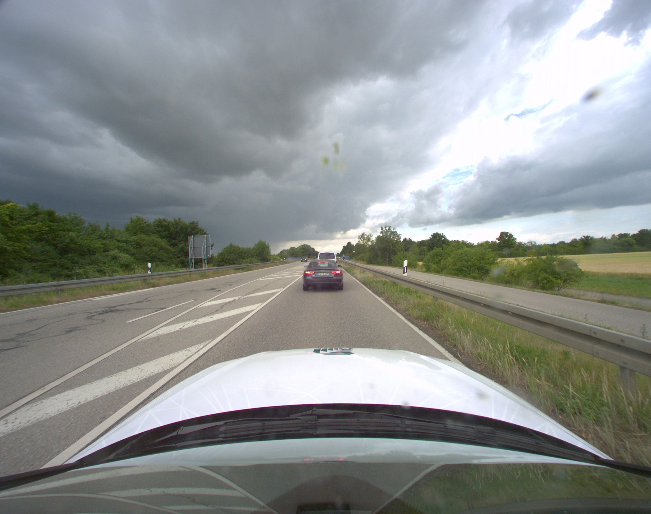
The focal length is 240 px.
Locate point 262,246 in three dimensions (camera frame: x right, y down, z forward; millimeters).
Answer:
(-13881, -1766, 50023)

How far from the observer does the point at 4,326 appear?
584 centimetres

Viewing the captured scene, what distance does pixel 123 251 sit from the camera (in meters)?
23.8

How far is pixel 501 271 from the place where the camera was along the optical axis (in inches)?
555

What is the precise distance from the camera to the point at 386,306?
23.9ft

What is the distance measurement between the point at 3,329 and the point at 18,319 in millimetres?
1237

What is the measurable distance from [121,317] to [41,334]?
1419mm

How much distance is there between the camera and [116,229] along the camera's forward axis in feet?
97.3

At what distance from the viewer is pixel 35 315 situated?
22.3 feet

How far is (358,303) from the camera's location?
777 centimetres

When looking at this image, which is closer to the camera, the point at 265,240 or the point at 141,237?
the point at 141,237

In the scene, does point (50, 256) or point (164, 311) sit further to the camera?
point (50, 256)

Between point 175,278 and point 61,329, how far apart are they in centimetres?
1365

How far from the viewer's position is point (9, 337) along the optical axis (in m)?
4.91

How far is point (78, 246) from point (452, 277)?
27758mm

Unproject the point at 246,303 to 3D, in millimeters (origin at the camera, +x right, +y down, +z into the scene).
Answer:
(-2760, 1571, 8033)

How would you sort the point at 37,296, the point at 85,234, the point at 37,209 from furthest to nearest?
the point at 85,234 > the point at 37,209 > the point at 37,296

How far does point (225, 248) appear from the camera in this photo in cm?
5406

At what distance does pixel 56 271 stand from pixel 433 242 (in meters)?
77.1

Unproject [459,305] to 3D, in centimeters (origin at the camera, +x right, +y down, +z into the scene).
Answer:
(263, 100, 496)

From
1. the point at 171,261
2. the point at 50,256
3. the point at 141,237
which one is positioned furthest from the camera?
the point at 171,261

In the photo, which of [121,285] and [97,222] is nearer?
[121,285]

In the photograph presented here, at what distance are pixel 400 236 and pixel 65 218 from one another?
37.1 metres
